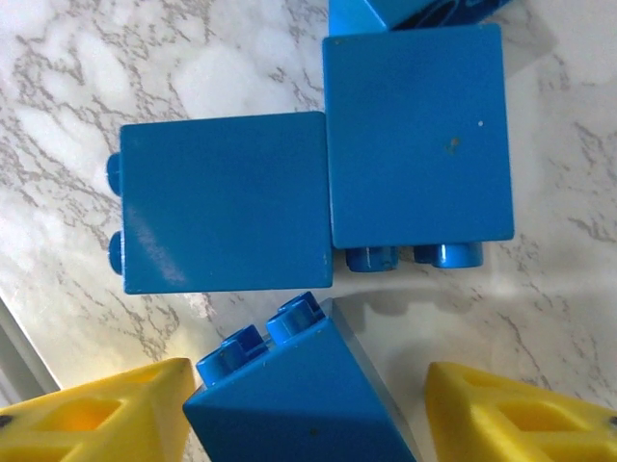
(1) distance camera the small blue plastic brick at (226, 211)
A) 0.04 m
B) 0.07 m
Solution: B)
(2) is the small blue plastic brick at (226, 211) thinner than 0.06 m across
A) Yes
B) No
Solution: A)
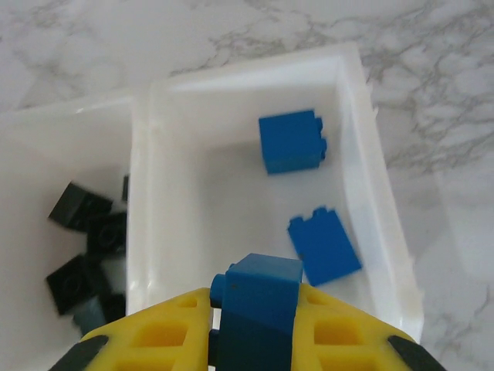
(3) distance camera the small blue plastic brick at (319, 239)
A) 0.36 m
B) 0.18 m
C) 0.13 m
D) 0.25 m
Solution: B)
